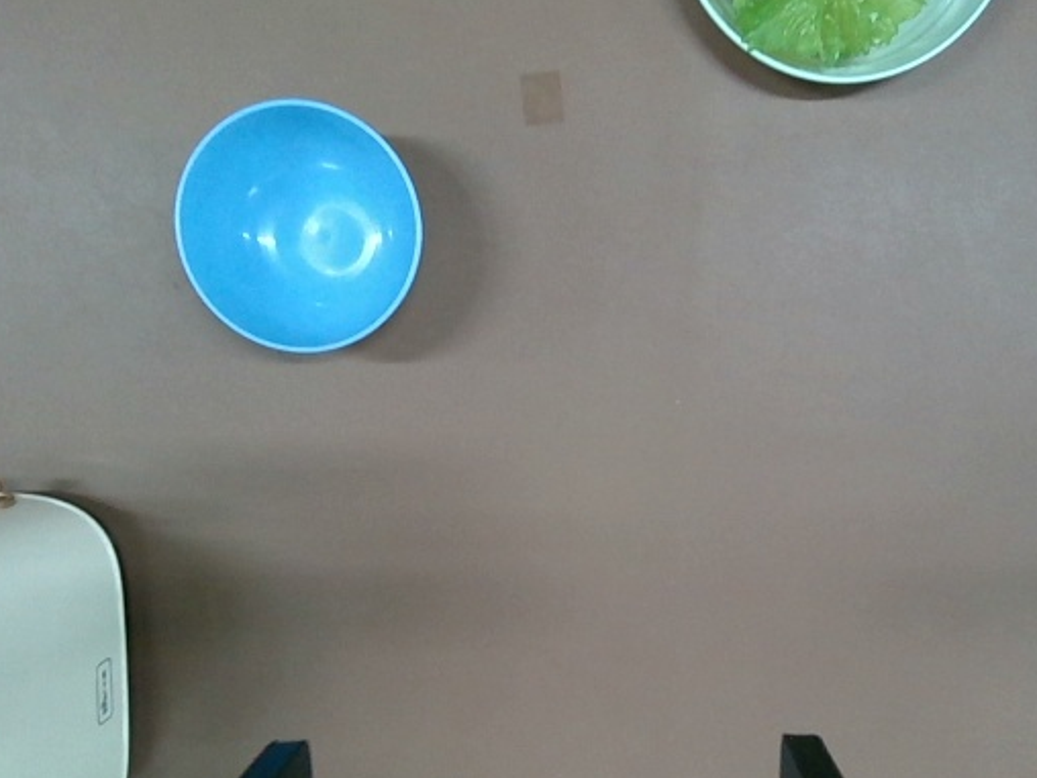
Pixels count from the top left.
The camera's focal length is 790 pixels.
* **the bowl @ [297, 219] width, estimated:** 134 mm
